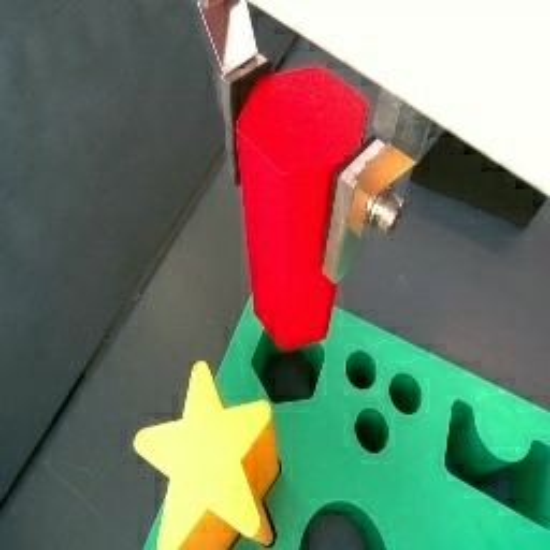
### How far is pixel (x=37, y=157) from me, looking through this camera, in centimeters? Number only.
28

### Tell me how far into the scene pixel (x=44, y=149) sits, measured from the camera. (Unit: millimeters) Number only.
286

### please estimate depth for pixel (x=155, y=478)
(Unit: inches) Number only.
10

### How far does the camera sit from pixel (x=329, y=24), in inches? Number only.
3

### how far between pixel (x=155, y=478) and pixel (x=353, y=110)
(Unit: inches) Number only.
10

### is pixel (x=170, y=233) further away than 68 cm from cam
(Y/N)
N

